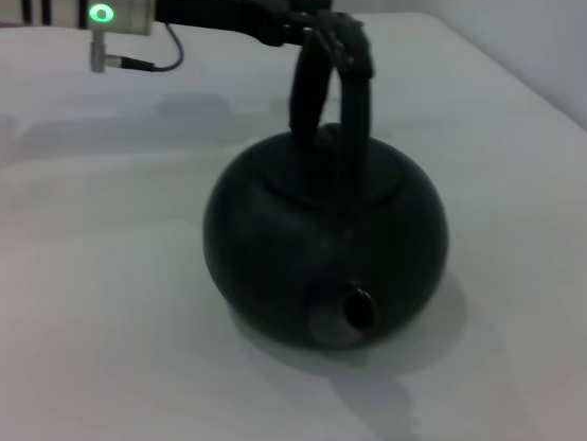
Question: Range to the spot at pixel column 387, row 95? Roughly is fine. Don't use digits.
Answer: fifty-eight centimetres

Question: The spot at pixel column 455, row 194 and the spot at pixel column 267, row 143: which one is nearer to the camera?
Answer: the spot at pixel column 267, row 143

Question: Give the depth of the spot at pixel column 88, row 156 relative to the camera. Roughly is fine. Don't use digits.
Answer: forty-eight centimetres

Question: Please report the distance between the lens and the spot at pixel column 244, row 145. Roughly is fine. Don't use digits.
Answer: fifty centimetres

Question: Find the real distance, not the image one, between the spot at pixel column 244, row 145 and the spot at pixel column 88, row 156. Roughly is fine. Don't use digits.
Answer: eleven centimetres

